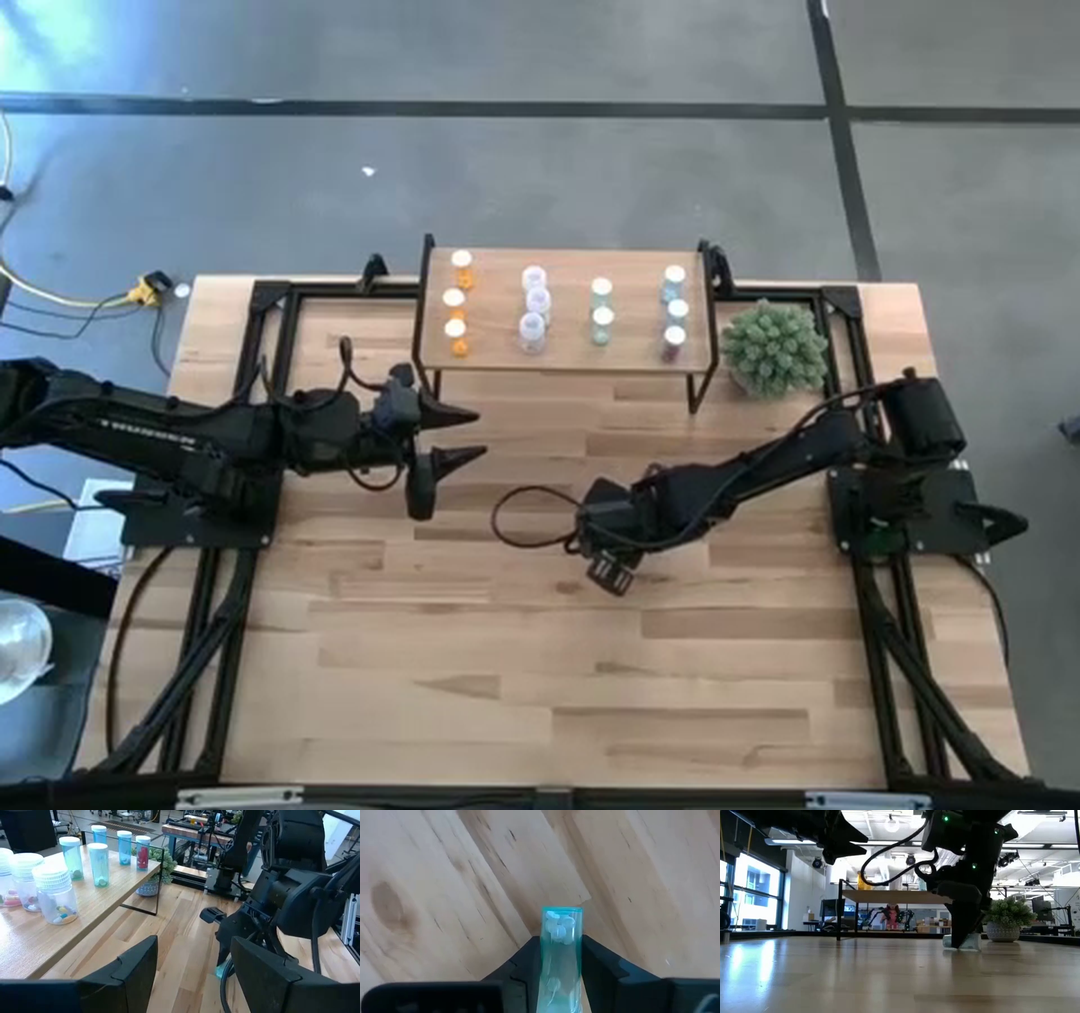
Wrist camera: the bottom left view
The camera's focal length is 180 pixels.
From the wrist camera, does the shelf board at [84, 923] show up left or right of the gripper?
left
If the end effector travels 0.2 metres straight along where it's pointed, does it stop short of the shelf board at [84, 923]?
no
